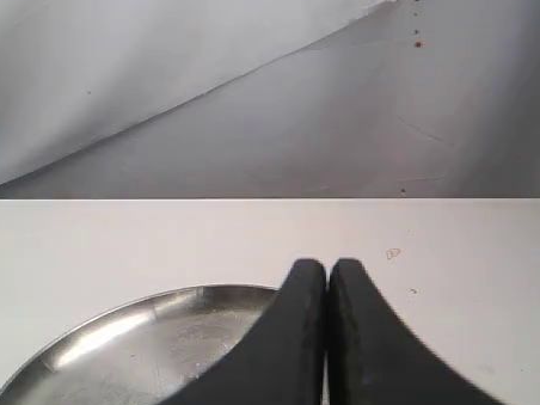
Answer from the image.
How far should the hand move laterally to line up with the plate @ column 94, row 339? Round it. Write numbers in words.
left by seventeen centimetres

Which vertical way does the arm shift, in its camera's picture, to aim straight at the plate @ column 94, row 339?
down

